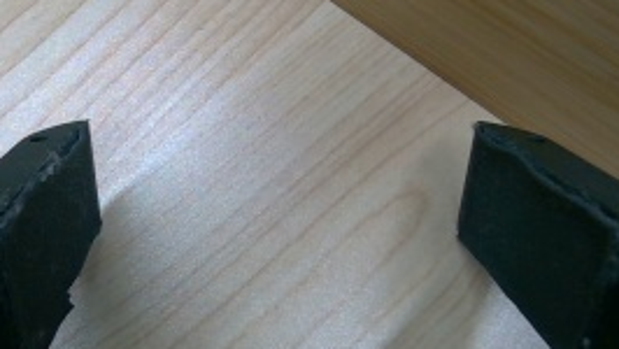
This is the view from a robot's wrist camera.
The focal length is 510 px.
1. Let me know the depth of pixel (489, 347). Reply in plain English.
From the viewpoint of this photo, pixel (489, 347) is 9.8 cm away.
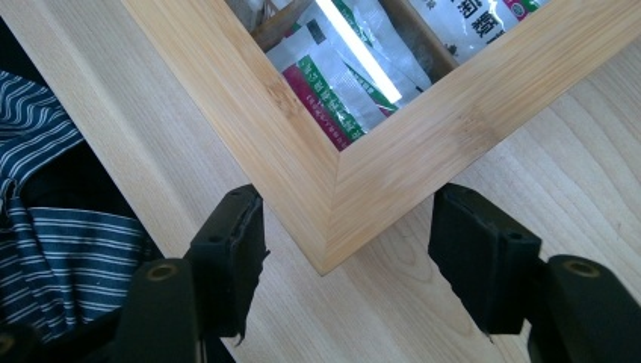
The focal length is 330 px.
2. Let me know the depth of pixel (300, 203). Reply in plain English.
From the viewpoint of this photo, pixel (300, 203) is 8.4 cm away.
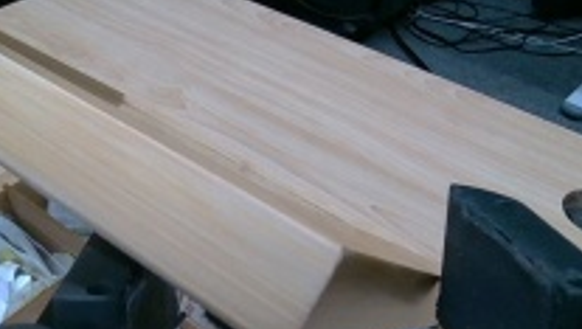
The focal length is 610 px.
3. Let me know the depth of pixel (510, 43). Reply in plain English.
From the viewpoint of this photo, pixel (510, 43) is 200.2 cm away.
